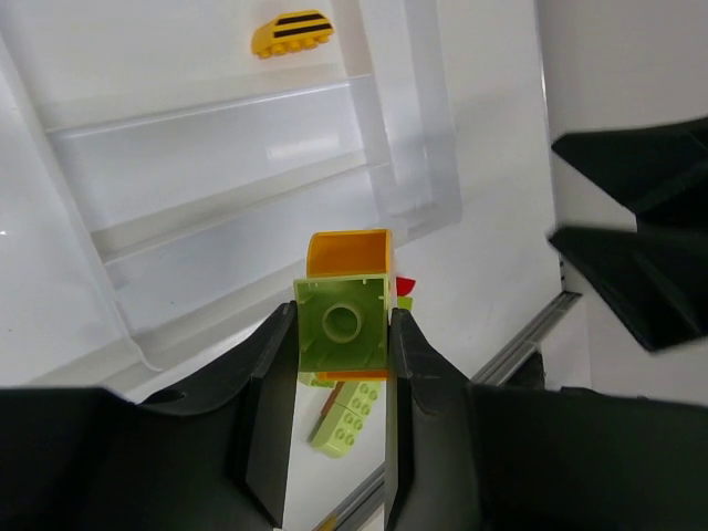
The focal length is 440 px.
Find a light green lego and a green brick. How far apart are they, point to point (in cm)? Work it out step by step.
Light green lego: at (343, 310), depth: about 14.9 cm
Green brick: at (357, 397), depth: about 42.2 cm
Difference in the image plane: about 11.1 cm
Depth difference = 42.2 - 14.9 = 27.3 cm
Distance = sqrt(difference in the image plane^2 + depth difference^2) = sqrt(11.1^2 + 27.3^2) = 29.5 cm
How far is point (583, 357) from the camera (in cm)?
85.7
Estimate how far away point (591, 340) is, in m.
0.850
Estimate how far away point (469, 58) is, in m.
0.534
